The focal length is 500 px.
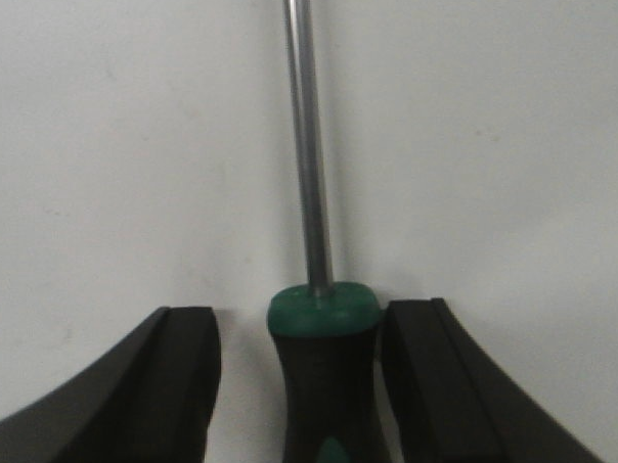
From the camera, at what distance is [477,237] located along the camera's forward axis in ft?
0.393

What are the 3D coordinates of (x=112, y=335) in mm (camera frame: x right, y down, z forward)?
(-50, 26, 129)

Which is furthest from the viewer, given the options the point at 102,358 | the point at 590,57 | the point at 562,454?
the point at 590,57

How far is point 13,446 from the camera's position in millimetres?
67

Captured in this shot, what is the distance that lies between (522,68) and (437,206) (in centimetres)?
3.6

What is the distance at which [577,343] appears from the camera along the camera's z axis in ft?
0.404

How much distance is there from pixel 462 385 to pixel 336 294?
0.037 metres

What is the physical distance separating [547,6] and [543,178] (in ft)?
0.123

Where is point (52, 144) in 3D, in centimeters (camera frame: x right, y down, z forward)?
(-6.2, -2.1, 12.1)

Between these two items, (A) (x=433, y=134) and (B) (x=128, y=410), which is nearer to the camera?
(B) (x=128, y=410)

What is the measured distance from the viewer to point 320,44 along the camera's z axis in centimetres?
11.3

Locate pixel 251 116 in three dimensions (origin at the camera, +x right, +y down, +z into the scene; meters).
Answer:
(-0.014, -0.027, 0.117)

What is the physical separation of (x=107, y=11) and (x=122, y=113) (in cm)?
2.3

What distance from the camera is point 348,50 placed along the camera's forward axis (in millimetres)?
113

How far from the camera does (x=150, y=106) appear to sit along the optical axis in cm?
11.8

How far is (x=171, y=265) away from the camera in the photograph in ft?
0.412

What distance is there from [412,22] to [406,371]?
7.4 cm

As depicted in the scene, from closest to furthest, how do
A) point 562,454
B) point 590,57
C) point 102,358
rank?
point 562,454 → point 102,358 → point 590,57

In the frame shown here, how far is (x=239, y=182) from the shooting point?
0.396ft

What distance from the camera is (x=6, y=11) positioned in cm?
11.6

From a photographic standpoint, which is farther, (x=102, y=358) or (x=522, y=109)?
(x=522, y=109)

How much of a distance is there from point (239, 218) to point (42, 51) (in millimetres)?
61
